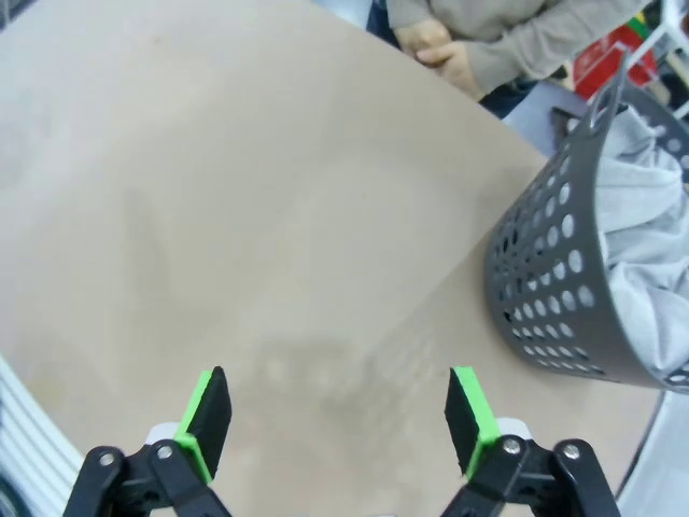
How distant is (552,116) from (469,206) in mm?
1586

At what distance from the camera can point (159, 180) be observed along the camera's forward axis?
36.6 centimetres

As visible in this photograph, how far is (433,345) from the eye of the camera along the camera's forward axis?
0.36 meters

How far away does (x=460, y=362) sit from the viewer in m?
0.36

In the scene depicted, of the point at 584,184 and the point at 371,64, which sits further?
the point at 371,64

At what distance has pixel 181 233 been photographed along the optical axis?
0.36 metres

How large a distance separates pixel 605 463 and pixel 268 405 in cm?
39.3

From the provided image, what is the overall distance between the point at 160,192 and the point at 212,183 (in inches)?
2.18

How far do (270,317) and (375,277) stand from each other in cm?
10.4

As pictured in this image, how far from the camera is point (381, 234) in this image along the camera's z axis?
38.1 cm

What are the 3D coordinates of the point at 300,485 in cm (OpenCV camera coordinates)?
(-4.0, 19.4, 31.5)

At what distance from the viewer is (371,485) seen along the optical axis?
0.32 meters

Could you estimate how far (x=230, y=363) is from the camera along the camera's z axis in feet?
1.09

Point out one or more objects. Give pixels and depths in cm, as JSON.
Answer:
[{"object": "basket", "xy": [548, 291], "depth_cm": 25.2}, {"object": "bare table", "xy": [215, 215], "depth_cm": 36.5}, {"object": "training pants", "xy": [647, 215], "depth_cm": 25.4}]

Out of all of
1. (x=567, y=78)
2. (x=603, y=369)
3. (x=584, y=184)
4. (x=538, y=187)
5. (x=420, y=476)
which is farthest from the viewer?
(x=567, y=78)

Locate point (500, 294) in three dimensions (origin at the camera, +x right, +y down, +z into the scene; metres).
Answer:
(0.142, 0.023, 0.339)

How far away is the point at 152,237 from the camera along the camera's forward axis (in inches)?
13.84

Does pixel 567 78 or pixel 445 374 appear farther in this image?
pixel 567 78
